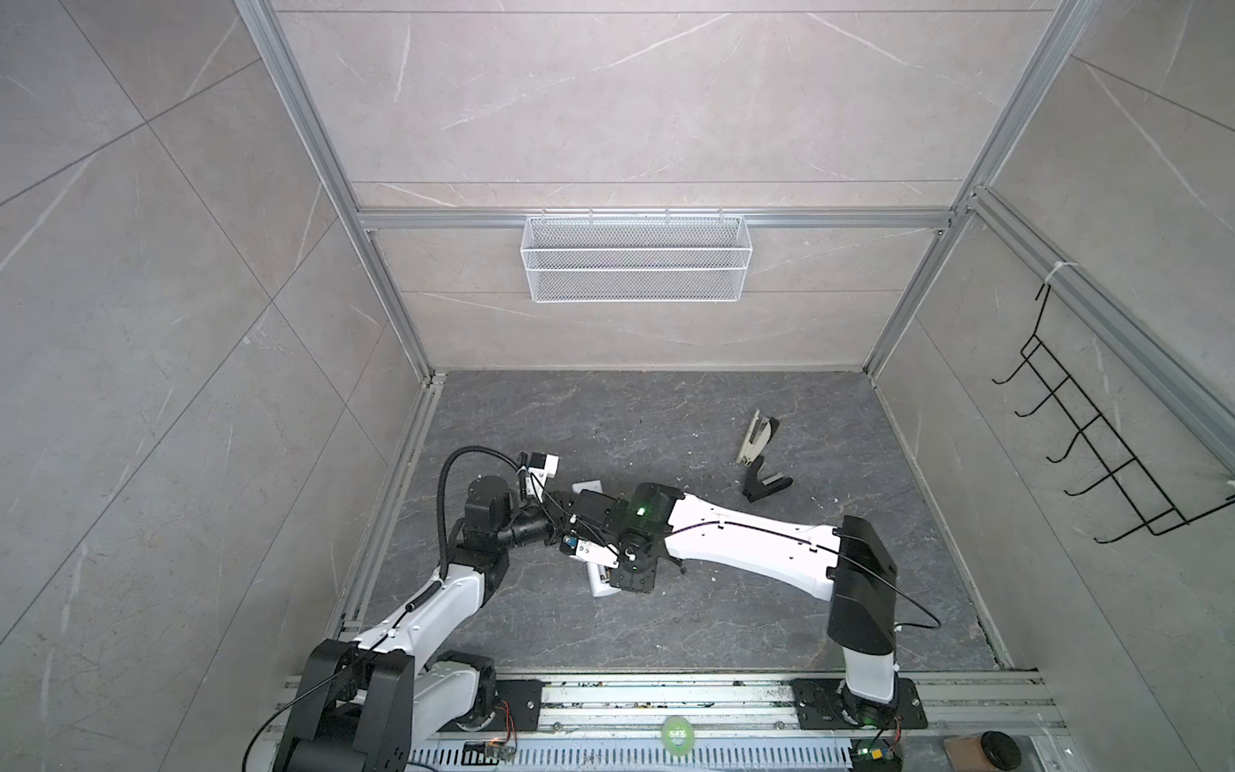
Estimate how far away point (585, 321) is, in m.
1.149
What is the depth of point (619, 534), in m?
0.566
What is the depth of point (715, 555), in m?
0.526
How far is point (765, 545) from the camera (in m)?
0.490
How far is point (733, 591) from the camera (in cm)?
87.1
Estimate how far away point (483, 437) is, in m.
1.099
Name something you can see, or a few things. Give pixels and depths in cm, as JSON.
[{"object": "black stapler base piece", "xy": [754, 489], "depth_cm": 98.7}, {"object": "white wire mesh basket", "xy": [554, 273], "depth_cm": 100.3}]
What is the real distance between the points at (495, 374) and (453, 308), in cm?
19.9
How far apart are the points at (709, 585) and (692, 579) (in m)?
0.033
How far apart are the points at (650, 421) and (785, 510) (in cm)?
36.0
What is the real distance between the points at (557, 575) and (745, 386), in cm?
65.3
